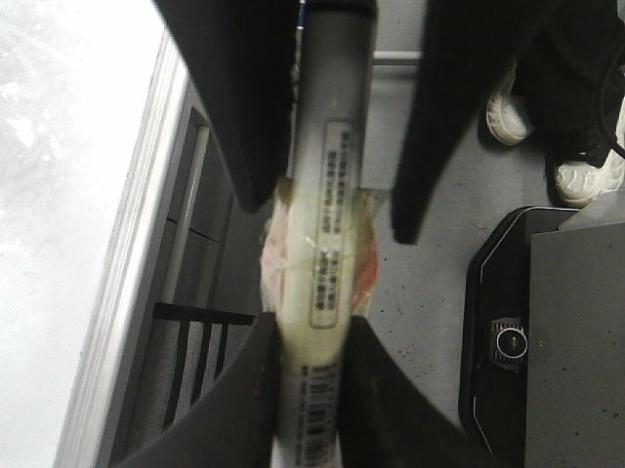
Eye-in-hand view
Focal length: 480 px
**Question:** Along the viewing direction, how far away is the spot at (209, 338)? Roughly is fine.
**Answer:** approx. 43 cm

**Question:** Is the spot at (502, 160) in excess of 220 cm from the lens? Answer yes or no.
**Answer:** no

**Question:** In this photo, does the spot at (145, 401) lie less than 20 cm from the point the shot was taken from? Answer yes or no.
**Answer:** no

**Question:** I need to know which of the spot at (558, 329) and the spot at (234, 438) is farther from the camera.
**Answer:** the spot at (558, 329)

**Question:** Depth to the spot at (441, 215), please. Roughly is fine.
**Answer:** approx. 106 cm

**Question:** Camera distance of the spot at (436, 16)? Roughly is fine.
**Answer:** approx. 7 cm

